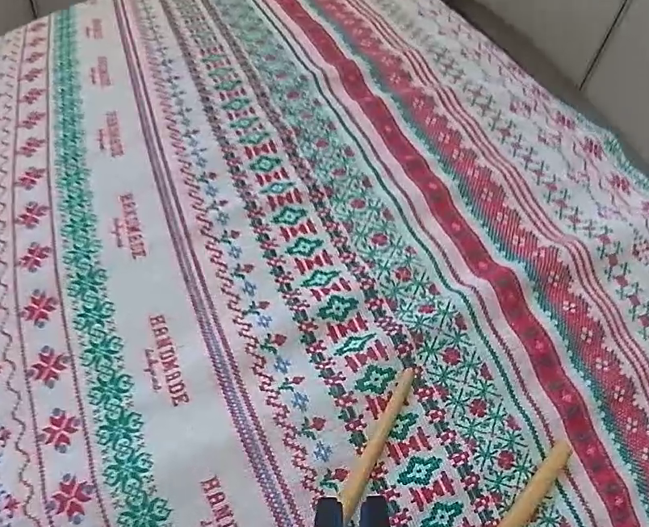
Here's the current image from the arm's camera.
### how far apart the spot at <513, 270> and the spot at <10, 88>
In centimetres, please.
33.1 centimetres

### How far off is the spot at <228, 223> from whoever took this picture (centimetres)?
21.4 centimetres

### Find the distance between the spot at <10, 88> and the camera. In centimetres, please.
27.8 centimetres

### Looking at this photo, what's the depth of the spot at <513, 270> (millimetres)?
203 millimetres

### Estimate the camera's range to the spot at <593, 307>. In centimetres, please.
19.8 centimetres

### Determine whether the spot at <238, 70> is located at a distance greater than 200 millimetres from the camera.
yes

